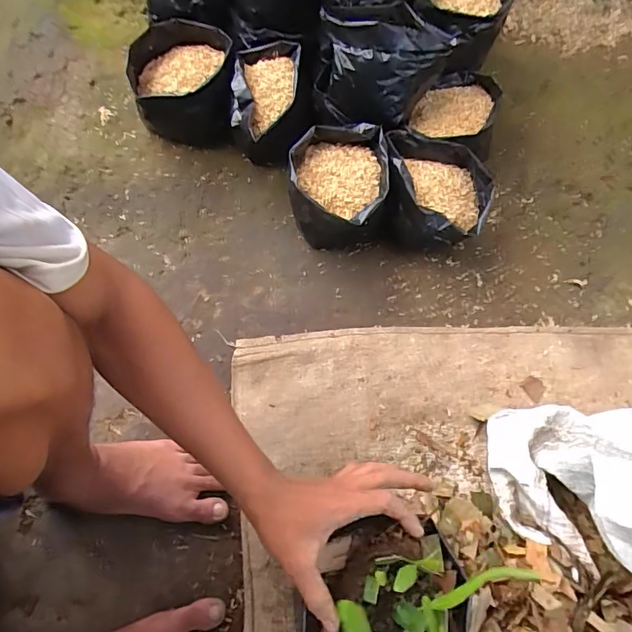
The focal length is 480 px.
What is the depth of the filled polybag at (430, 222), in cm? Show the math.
Opposite edges: (408, 129), (408, 247)
Real size ~ 18.2 cm
Apparent size = 247 - 129 = 118 px
Depth = focal length * real size / apparent size = 480 * 18.2 / 118 = 74.0 cm
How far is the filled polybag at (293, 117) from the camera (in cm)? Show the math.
Opposite edges: (273, 42), (273, 166)
Real size ~ 21.3 cm
Apparent size = 166 - 42 = 124 px
Depth = focal length * real size / apparent size = 480 * 21.3 / 124 = 82.5 cm
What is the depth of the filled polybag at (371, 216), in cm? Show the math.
Opposite edges: (339, 126), (338, 248)
Real size ~ 18.9 cm
Apparent size = sqrt((339 - 338)**2 + (248 - 126)**2) = 122 px
Depth = focal length * real size / apparent size = 480 * 18.9 / 122 = 74.4 cm
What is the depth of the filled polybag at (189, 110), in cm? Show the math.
Opposite edges: (181, 18), (181, 144)
Real size ~ 21.5 cm
Apparent size = 144 - 18 = 126 px
Depth = focal length * real size / apparent size = 480 * 21.5 / 126 = 81.9 cm
